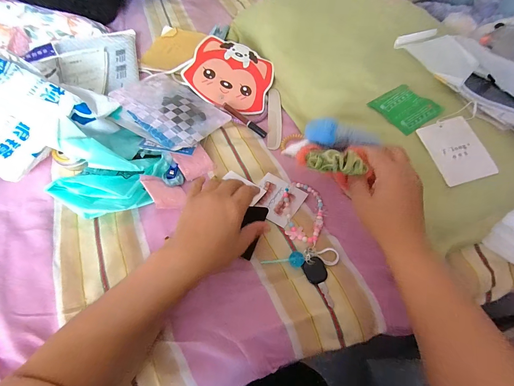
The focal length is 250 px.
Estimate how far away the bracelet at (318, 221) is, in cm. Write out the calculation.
Endpoints: (305, 184), (308, 247)
Physical span: about 9.5 cm
Apparent span = sqrt((308 - 305)^2 + (247 - 184)^2) = 63 px
Depth = focal length * physical span / apparent span = 250 * 9.5 / 63 = 37.7 cm
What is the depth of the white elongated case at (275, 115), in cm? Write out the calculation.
Endpoints: (275, 88), (274, 150)
Physical span: about 12.2 cm
Apparent span = sqrt((275 - 274)^2 + (150 - 88)^2) = 62 px
Depth = focal length * physical span / apparent span = 250 * 12.2 / 62 = 49.2 cm
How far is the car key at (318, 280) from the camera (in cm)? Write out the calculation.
Endpoints: (306, 259), (333, 307)
Physical span: about 7.1 cm
Apparent span = sqrt((333 - 306)^2 + (307 - 259)^2) = 55 px
Depth = focal length * physical span / apparent span = 250 * 7.1 / 55 = 32.3 cm
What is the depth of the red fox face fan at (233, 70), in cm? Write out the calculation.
Endpoints: (180, 73), (265, 101)
Physical span: about 18.2 cm
Apparent span = sqrt((265 - 180)^2 + (101 - 73)^2) = 89 px
Depth = focal length * physical span / apparent span = 250 * 18.2 / 89 = 51.1 cm
